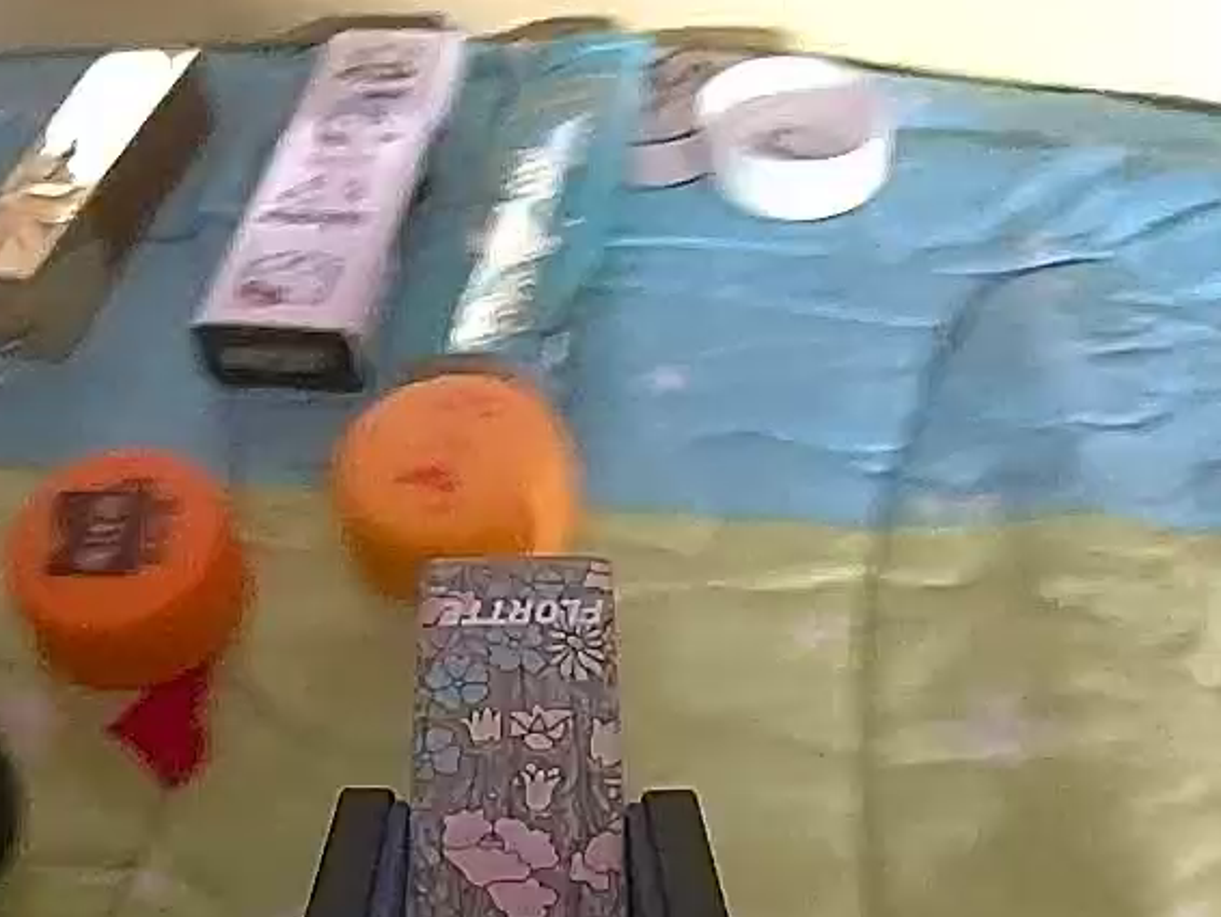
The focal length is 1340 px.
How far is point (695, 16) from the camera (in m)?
0.23
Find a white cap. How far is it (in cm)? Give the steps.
Pixel: (797, 132)
Opposite edges: (702, 138), (889, 138)
Size in the image = 889 − 702 = 187 px
True size ≈ 3.0 cm
Distance from the camera = focal length × true size / size in the image = 1340 × 3.0 / 187 = 21.5 cm
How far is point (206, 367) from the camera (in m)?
0.19
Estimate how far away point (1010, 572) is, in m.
0.16
